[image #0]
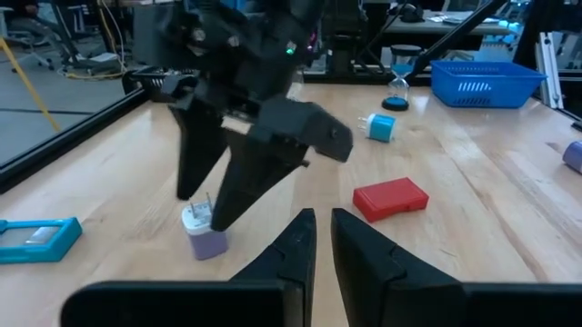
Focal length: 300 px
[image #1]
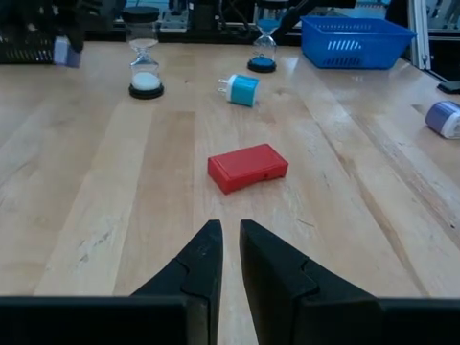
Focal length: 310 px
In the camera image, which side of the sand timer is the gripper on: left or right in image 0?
left
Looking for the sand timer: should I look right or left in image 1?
left
